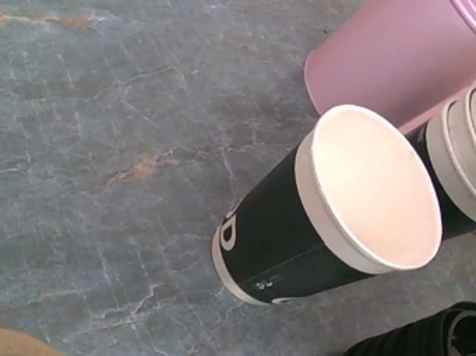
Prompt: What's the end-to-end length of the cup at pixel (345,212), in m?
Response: Somewhere around 0.121 metres.

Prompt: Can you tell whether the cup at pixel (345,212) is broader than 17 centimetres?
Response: No

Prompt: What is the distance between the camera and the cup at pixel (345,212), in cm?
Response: 24.3 centimetres.

